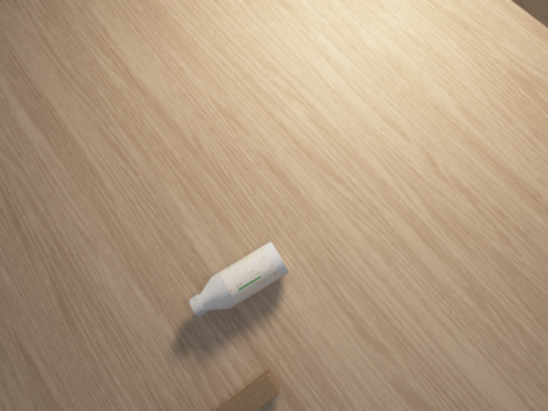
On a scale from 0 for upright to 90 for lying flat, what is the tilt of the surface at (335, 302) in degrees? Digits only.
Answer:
90
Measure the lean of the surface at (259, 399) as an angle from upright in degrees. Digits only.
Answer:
90
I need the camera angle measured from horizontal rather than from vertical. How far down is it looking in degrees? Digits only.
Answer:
73
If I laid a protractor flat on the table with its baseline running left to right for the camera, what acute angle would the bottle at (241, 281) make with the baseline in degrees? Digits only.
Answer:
31
